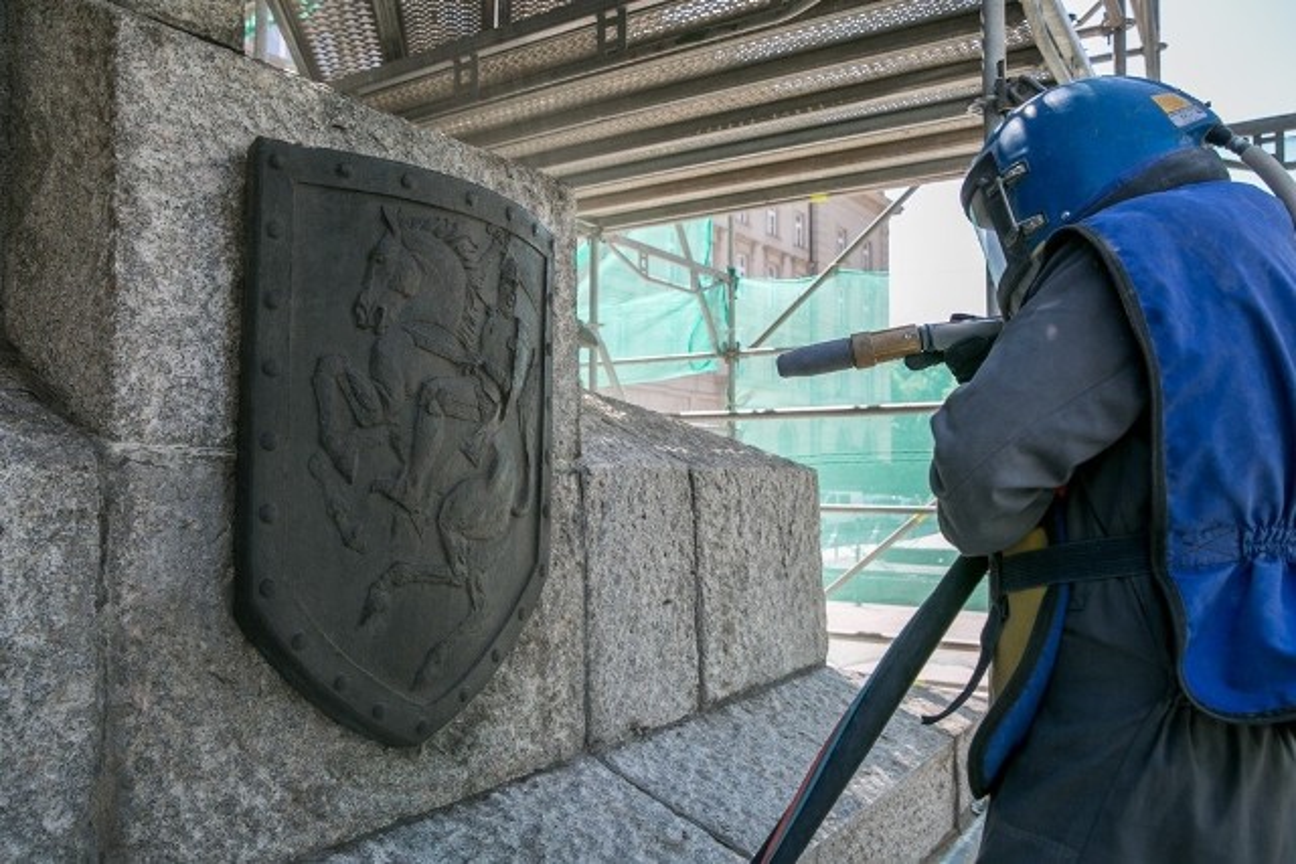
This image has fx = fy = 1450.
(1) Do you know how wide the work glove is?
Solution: ~0.13 metres.
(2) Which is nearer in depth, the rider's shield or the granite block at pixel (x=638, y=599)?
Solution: The rider's shield.
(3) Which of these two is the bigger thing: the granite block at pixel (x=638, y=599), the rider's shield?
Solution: The rider's shield.
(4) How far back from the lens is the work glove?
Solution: ~2.16 metres.
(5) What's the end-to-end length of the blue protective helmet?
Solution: ~0.35 metres.
